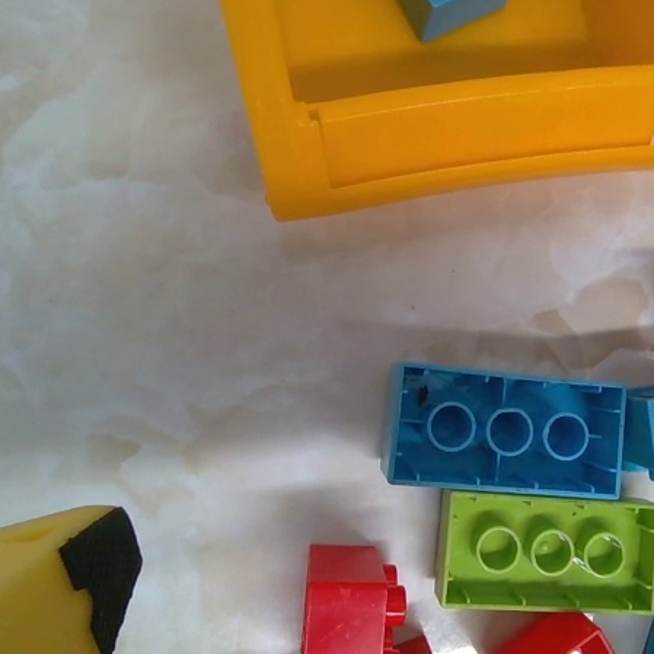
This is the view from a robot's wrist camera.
[request] One statement says the blue brick seen at (468, 430) is right of the image centre; another says it is left. Which should be accepted, the first or the second?
[reply] the first
[request] If this image were split down the middle into two tiles, which tile would hold the blue brick seen at (468, 430), right or left?
[reply] right
